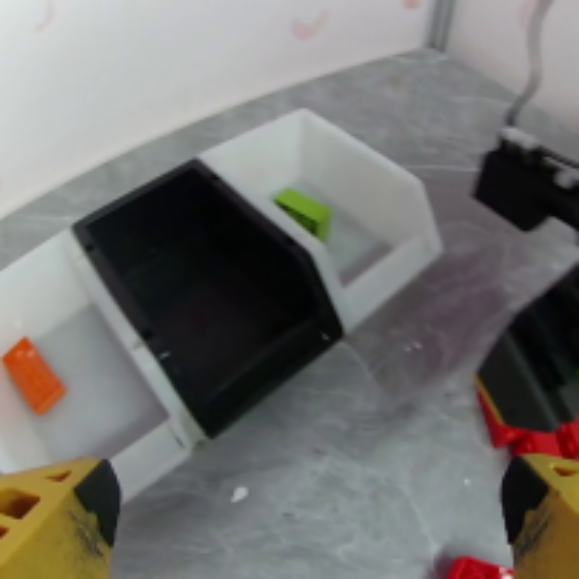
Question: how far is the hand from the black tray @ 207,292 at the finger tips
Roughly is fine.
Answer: Approx. 29 centimetres

